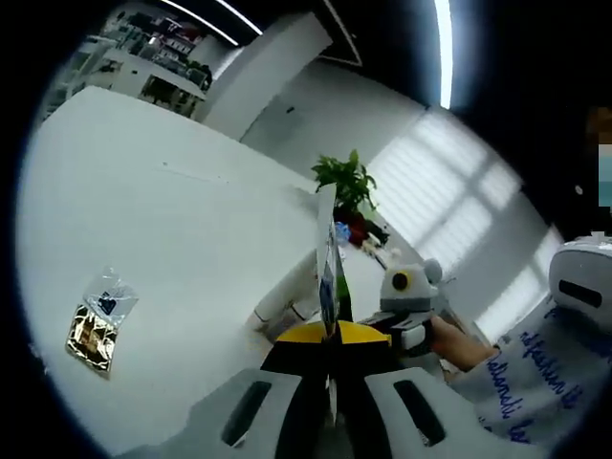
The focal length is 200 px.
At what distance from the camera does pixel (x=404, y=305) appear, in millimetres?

242 mm from the camera.

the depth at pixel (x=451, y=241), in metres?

I'd say 2.031 m.

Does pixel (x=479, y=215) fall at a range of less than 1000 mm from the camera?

No.

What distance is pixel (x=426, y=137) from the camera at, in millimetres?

I'd estimate 2141 mm.

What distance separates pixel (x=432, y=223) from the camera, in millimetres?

2132 mm.

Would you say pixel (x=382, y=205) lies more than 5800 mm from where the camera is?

No.

